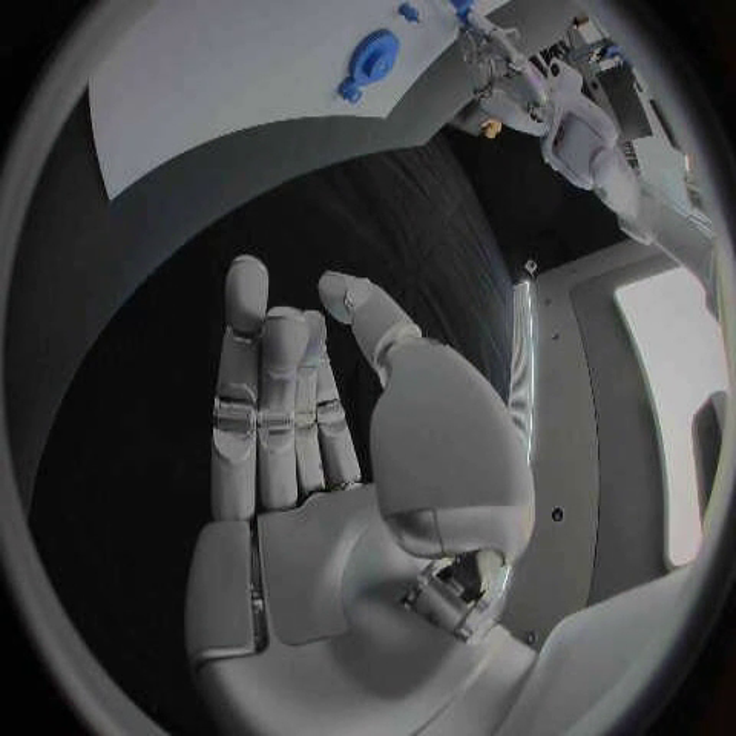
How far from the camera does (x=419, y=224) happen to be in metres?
1.147

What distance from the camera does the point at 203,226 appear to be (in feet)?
0.583

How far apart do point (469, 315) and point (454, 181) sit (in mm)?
1259

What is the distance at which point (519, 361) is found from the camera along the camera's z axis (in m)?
2.026

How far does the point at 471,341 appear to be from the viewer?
137.4 cm

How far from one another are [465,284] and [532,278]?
2.164 metres

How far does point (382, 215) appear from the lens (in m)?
0.952

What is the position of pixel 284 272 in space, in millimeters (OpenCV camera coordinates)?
(-239, -237, 588)

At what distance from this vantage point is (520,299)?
2444mm

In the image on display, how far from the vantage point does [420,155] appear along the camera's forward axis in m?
1.335

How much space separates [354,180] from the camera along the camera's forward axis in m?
0.861

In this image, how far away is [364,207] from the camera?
880mm

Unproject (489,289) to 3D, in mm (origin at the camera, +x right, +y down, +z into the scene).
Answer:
(1293, -638, 1801)

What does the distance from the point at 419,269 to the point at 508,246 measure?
2379 millimetres

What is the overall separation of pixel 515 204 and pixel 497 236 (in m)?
0.483

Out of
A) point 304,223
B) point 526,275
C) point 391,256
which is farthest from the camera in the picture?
point 526,275

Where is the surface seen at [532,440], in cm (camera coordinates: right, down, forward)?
(160.4, 54.9, 150.2)

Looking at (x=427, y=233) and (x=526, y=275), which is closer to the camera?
(x=427, y=233)

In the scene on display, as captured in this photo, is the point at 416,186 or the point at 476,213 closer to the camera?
the point at 416,186

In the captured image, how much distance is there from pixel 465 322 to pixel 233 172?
1474 millimetres

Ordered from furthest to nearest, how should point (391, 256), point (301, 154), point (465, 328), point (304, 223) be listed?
point (465, 328) > point (391, 256) > point (304, 223) > point (301, 154)

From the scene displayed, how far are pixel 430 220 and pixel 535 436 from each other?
1790mm

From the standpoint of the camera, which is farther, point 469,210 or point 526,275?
point 526,275
